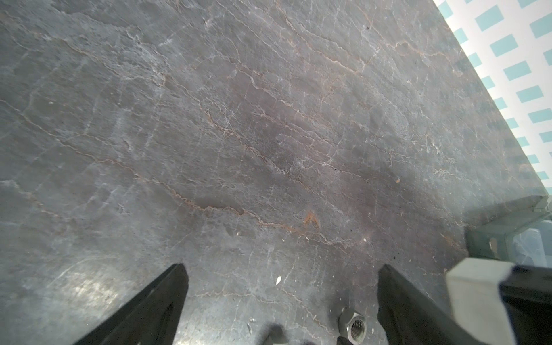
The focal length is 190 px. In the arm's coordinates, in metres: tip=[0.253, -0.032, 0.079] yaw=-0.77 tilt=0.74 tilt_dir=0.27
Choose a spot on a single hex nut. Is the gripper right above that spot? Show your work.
Single hex nut: pixel (354, 324)
Where the gripper would land: (240, 246)
Gap right in the picture ≈ 0.111 m
Gap up in the picture ≈ -0.076 m
Picture right, in the arm's axes = (cos(yaw), sin(yaw)) = (cos(-0.77), sin(-0.77)) = (0.718, -0.696)
Picture up, in the arm's axes = (-sin(yaw), cos(yaw)) = (0.696, 0.718)
Move = gap right × picture right + gap up × picture up = 0.111 × (0.718, -0.696) + (-0.076) × (0.696, 0.718) = (0.027, -0.132) m
New position = tip + move = (0.253, -0.032) + (0.027, -0.132) = (0.280, -0.164) m
Distance to move = √(0.027² + (-0.132)²) = 0.135 m
Lined up (within 0.02 m)? 0.135 ≥ 0.02, so no
